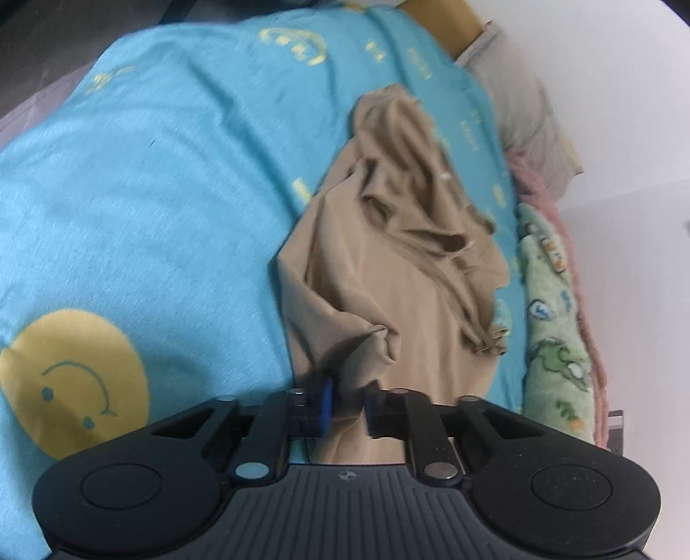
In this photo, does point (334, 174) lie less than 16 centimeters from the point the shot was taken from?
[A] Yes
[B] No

B

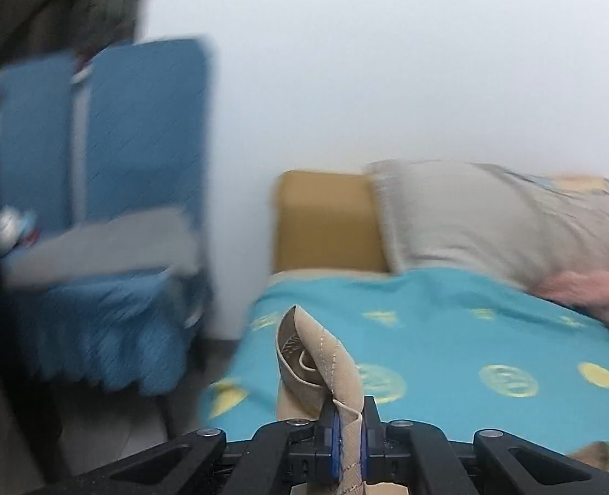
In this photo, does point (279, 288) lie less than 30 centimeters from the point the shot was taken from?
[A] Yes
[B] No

B

